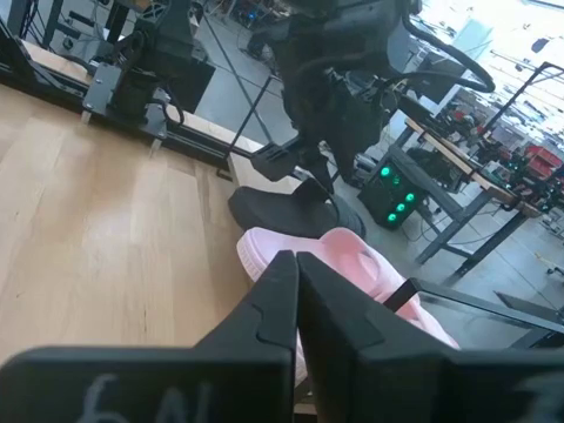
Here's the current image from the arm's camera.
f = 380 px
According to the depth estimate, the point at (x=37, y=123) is 0.46 m from the camera.
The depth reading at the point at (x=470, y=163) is 3.41 m.
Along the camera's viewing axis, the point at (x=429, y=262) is 3.48 m out.
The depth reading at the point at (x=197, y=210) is 0.51 m.
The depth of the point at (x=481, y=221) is 3.68 m.
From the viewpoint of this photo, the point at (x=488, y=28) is 4.35 m away.
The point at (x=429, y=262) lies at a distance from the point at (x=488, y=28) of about 2.79 m.
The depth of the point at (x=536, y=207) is 3.58 m.
